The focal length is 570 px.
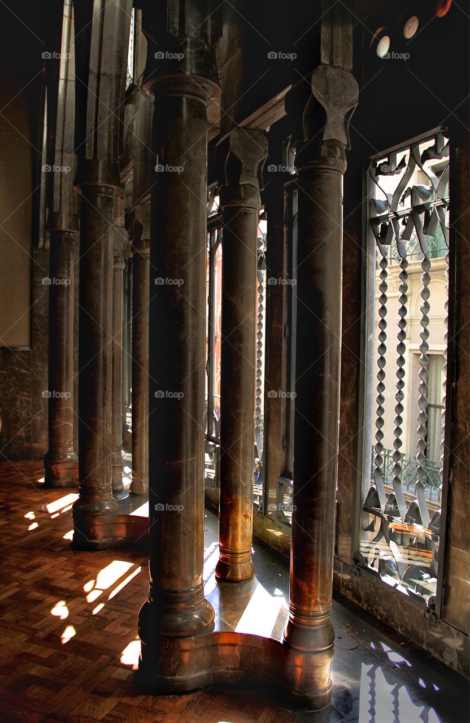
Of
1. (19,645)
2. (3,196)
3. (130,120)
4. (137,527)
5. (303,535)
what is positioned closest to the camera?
(303,535)

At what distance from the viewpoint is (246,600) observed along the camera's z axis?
3.33 metres

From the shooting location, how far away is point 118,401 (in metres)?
6.61

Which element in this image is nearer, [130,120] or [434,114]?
[434,114]

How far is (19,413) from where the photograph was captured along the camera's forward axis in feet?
30.6

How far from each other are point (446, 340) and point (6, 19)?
916 cm

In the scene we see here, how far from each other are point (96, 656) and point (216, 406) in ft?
10.9

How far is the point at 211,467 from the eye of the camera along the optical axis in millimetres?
6160

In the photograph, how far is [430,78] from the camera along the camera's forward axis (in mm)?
3121

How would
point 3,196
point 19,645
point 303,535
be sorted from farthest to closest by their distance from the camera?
point 3,196 → point 19,645 → point 303,535

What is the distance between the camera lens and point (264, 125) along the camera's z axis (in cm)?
357

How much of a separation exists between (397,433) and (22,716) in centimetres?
247

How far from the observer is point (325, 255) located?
274cm

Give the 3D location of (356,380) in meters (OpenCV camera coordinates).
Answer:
(0.79, 0.13, 3.73)

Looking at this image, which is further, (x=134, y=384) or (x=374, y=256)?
(x=134, y=384)

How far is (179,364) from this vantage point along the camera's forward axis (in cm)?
283

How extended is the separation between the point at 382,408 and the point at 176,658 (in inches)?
77.0

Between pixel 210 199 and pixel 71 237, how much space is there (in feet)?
6.08

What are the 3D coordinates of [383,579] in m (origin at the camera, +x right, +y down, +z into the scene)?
(0.90, 1.32, 3.48)

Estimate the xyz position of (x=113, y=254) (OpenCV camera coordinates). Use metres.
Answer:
(-1.46, -1.29, 6.90)

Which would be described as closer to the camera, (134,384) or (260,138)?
(260,138)

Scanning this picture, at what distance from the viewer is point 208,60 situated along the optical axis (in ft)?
9.23

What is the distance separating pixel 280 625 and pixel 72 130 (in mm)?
6025
